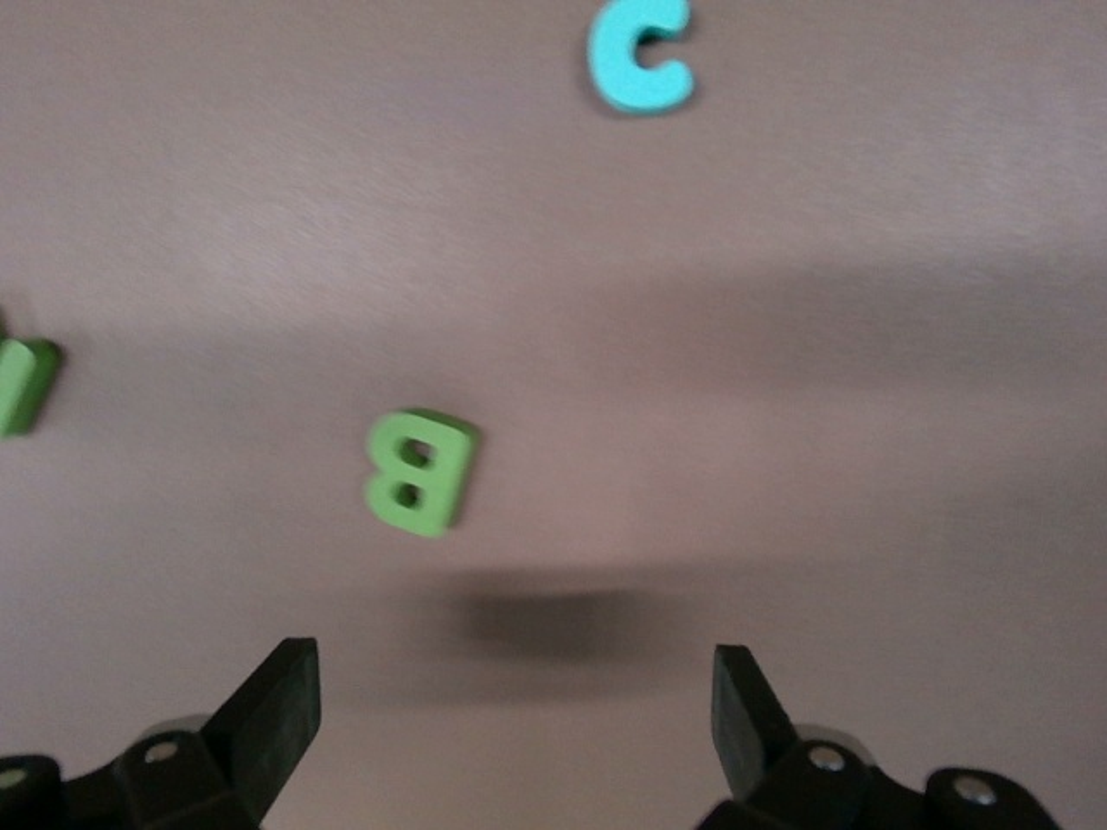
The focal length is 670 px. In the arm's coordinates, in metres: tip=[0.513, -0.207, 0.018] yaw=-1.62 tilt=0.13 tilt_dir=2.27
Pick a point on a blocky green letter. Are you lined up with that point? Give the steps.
Blocky green letter: at (421, 450)
Where the gripper would land: (530, 627)
Offset right in the image ≈ -0.028 m
Offset up in the image ≈ 0.052 m
Image right, in the arm's axes = (cos(yaw), sin(yaw)) = (cos(-1.62), sin(-1.62)) = (-0.049, -0.999)
Image up, in the arm's axes = (-sin(yaw), cos(yaw)) = (0.999, -0.049)
Move = offset right * image right + offset up * image up = -0.028 * (-0.049, -0.999) + 0.052 * (0.999, -0.049) = (0.053, 0.025) m
New position = tip + move = (0.513, -0.207) + (0.053, 0.025) = (0.566, -0.182) m
Length of the move = sqrt(0.053^2 + 0.025^2) = 0.059 m
Lined up (within 0.02 m)? 0.059 >= 0.02, so no
